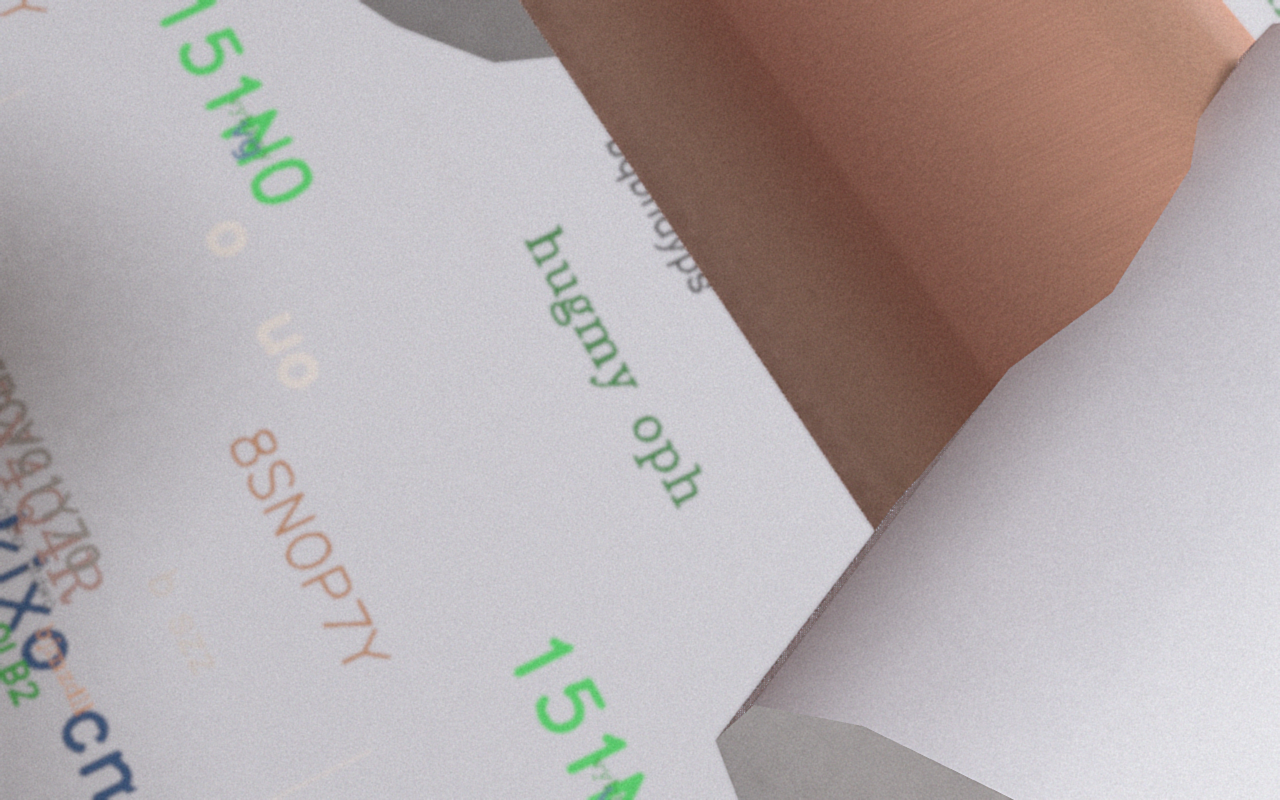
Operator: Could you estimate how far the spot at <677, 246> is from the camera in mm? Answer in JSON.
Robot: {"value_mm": 807}
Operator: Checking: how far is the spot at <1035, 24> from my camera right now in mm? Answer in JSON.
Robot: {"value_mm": 451}
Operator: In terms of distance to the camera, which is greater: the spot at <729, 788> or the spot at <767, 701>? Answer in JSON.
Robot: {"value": "spot at <729, 788>"}
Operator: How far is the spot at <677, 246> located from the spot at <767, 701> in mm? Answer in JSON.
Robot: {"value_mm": 399}
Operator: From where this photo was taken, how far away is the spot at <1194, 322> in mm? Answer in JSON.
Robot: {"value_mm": 413}
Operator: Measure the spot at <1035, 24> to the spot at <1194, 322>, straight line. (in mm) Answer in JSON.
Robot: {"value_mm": 54}
